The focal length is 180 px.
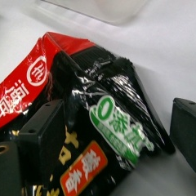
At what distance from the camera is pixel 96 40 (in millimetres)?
175

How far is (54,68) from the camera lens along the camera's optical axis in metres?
0.12

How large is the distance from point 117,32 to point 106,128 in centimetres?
10.2

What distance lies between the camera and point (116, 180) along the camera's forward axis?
0.10 meters

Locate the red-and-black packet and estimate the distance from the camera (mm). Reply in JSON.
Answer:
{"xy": [94, 135], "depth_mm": 105}

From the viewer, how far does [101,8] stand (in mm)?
184

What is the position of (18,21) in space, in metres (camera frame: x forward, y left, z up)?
(0.284, 0.126, 0.121)

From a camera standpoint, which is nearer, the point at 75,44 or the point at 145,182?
the point at 145,182

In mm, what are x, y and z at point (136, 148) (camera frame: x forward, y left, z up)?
(97, -21, -28)

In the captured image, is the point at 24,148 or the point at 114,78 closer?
the point at 24,148

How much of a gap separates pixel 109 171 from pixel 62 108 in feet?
0.15

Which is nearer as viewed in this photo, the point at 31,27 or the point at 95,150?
the point at 95,150

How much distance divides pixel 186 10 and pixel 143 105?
101mm

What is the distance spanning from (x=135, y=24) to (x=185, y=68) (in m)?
0.07

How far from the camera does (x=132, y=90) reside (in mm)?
93

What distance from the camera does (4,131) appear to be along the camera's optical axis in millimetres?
135

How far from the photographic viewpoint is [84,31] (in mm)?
190

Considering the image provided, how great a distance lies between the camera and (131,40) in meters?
0.15
